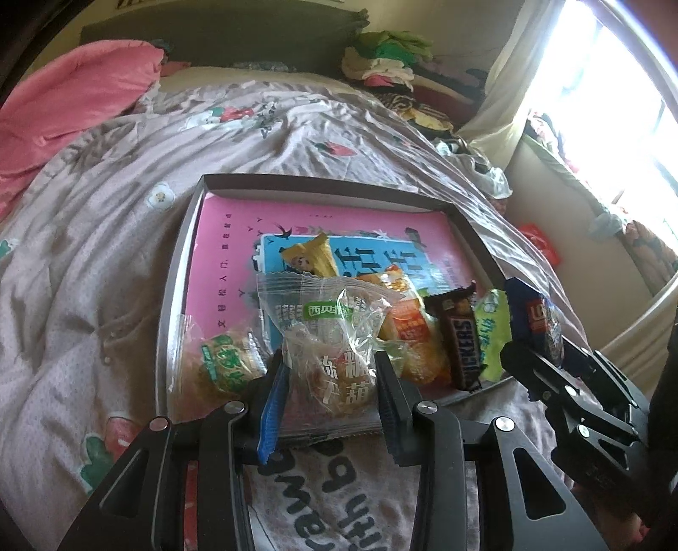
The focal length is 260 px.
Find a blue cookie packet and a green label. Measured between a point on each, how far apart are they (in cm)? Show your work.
Blue cookie packet: pixel (535, 316), depth ≈ 11.3 cm
Green label: pixel (323, 308), depth ≈ 9.6 cm
Difference across the image ≈ 11.6 cm
Depth difference = 11.3 - 9.6 = 1.7 cm
Straight-line distance = √(difference across the image² + depth difference²) = √(11.6² + 1.7²) = 11.7 cm
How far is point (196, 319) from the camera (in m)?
0.158
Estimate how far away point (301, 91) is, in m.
0.638
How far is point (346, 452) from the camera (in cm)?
13.3
